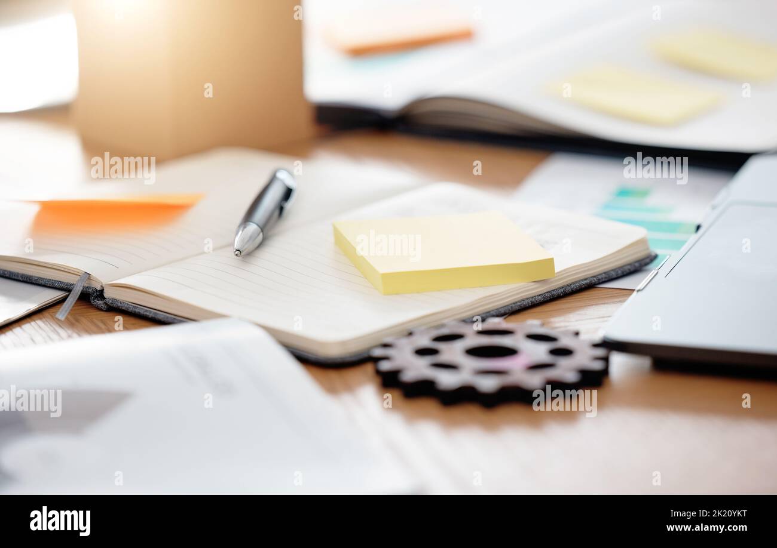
1. Check whether the distance from the camera to the yellow sticky note on paper near column 443, row 251 exceeds 50 inches. True or false?
False
2. Quick one: depth of the book page near column 342, row 292 (inches)? Digits only.
19.0
3. Give me the depth of the black metal gear. [inches] Digits only.
17.0
